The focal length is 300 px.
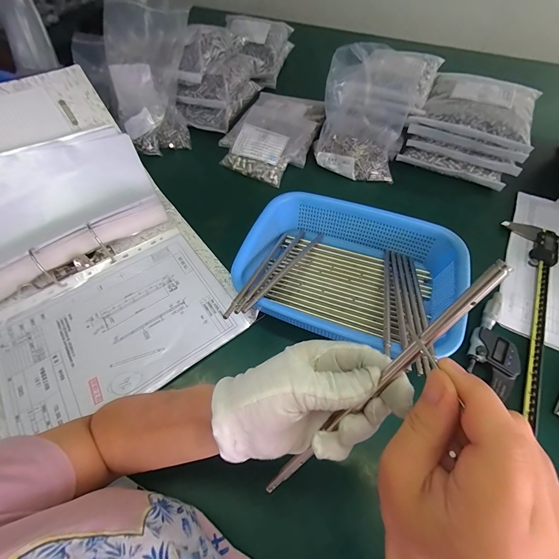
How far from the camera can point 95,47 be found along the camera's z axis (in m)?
0.605

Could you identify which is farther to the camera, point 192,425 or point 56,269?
point 56,269

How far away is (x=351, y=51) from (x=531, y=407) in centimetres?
54.5

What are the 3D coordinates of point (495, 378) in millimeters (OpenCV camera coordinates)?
(263, 121, 366)

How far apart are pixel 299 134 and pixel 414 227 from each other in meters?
0.297

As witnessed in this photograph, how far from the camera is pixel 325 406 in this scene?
179mm

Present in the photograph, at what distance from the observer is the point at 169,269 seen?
0.470m

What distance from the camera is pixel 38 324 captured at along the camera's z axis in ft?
1.366

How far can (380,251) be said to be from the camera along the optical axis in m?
0.480

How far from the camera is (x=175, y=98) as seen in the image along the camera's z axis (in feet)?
2.077

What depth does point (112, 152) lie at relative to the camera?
0.533 metres

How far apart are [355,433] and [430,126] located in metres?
0.545

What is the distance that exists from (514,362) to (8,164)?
76.1 cm

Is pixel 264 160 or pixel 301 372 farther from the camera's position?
pixel 264 160

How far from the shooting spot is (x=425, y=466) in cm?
13.7

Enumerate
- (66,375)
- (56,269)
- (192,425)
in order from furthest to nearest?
(56,269) → (66,375) → (192,425)

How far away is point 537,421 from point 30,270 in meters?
0.677

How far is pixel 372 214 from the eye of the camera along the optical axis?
17.77 inches

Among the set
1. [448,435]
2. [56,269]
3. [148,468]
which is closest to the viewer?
[448,435]

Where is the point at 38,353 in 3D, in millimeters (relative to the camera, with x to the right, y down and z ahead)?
(-314, 97, 392)

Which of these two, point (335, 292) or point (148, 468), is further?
point (335, 292)

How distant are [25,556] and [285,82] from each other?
3.423 feet

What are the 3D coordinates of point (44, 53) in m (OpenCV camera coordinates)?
(-0.527, -0.507, 0.673)
